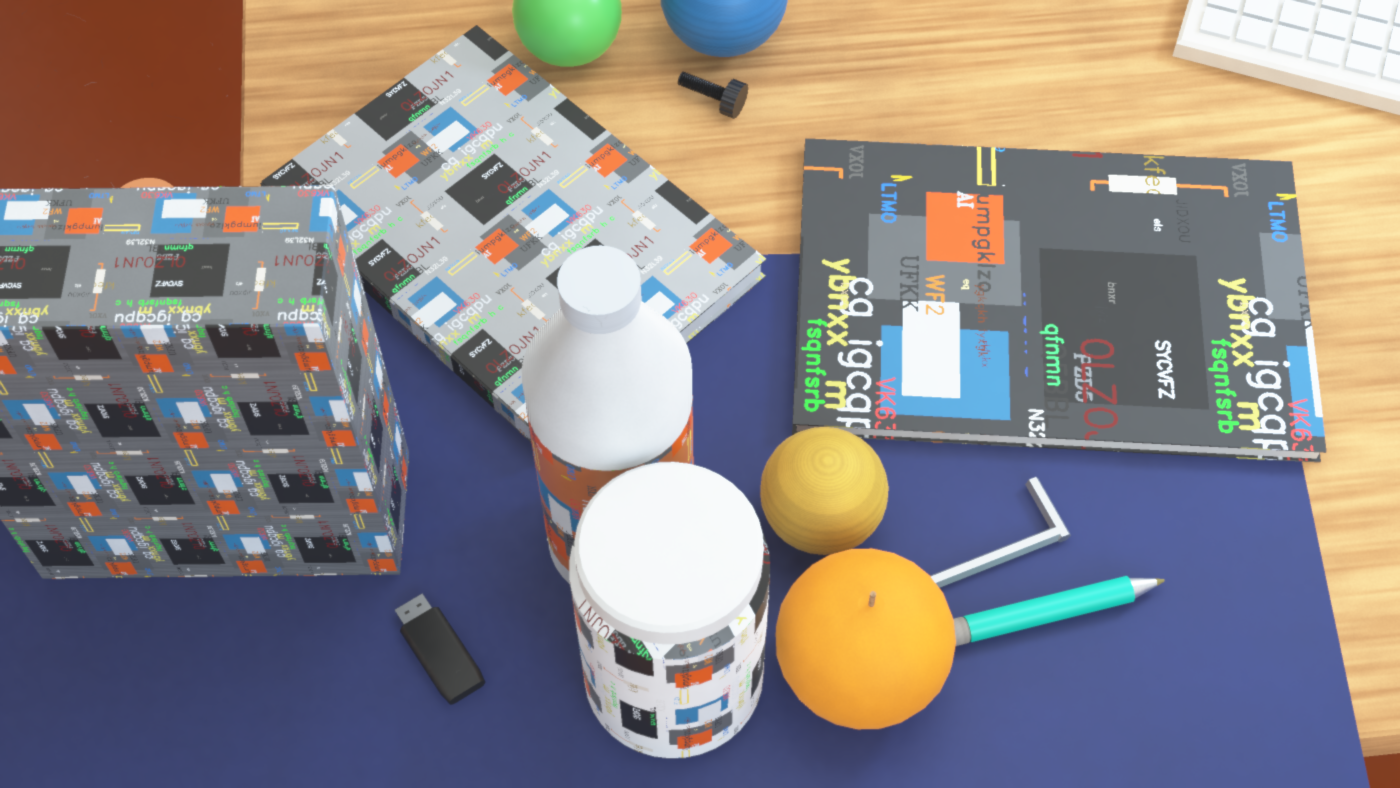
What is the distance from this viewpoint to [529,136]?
3.170 feet

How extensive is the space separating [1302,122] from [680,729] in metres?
0.472

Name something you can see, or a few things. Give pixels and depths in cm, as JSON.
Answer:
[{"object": "hex key", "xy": [1013, 548], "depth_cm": 85.9}, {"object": "box", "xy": [193, 386], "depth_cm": 71.6}]

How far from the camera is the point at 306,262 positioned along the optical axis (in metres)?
0.694

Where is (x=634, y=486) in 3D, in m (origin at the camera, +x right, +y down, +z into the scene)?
(-0.025, 0.035, 0.732)

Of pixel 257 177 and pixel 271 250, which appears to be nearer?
pixel 271 250

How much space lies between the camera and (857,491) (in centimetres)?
82.4

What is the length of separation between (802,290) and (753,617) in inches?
9.54

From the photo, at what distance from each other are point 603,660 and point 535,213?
0.918ft

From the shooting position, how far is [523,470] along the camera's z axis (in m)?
0.887

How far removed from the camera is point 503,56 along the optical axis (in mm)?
993

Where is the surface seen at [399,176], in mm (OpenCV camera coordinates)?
(-150, -108, 954)

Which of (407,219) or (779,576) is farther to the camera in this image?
(407,219)

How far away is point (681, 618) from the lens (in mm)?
704

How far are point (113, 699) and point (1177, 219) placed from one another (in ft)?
1.803

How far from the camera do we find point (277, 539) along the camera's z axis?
2.716 feet

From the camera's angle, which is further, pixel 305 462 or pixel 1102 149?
pixel 1102 149

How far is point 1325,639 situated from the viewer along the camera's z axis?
2.766 feet
